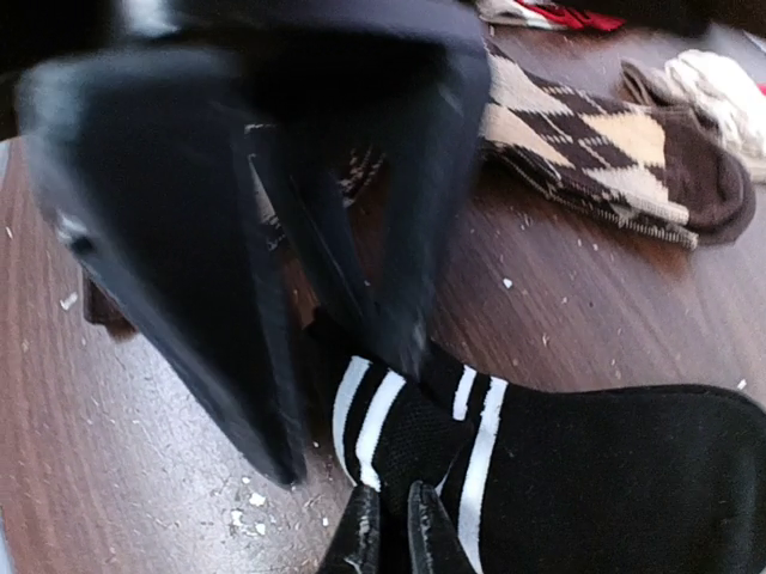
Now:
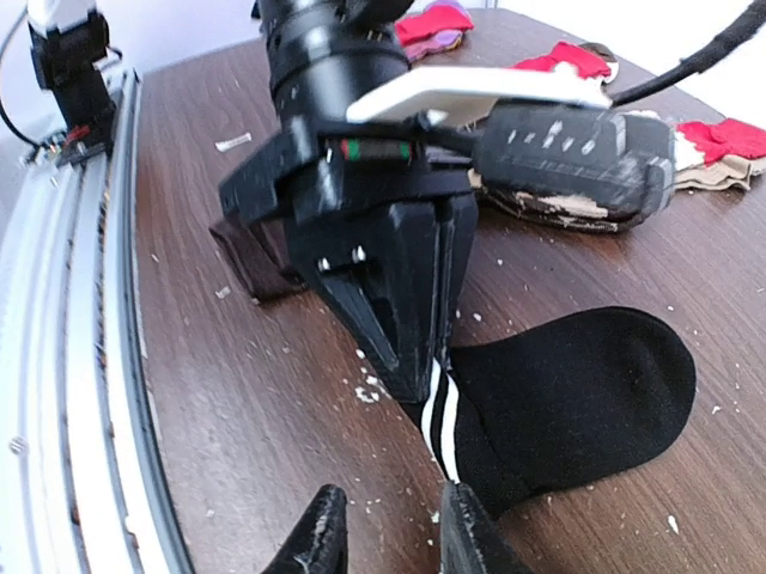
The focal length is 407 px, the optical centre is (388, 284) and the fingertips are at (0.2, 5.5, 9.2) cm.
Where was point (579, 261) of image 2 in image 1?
[633, 291]
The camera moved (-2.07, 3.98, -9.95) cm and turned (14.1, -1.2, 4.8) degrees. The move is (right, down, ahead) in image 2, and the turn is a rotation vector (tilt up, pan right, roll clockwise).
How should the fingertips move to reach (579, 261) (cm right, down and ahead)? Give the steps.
In image 1: (633, 291)
Lens distortion: large, but it has little effect on this depth
Corrected for the turn = (633, 291) rotated by (-14.1, 1.2, -4.8) degrees = (656, 372)
Disparity in y = 372 - 261 = 111 px
Pixels from centre = 372 - 284 = 88 px
Depth = (focal length * move down - pixels from centre * move ahead) / disparity = (407 * 3.98 - 88 * (-9.95)) / 111 = (1619.86 - (-875.6)) / 111 = 2495.46 / 111 = 22.5 cm
Right of the camera: about 11.5 cm
Down from the camera: about -1.4 cm
Offset = (right, down, depth) - fingertips = (11.5, -1.4, 22.5) - (0.2, 5.5, 9.2) = (11.3, -6.9, 13.3) cm
Between the fingers? no
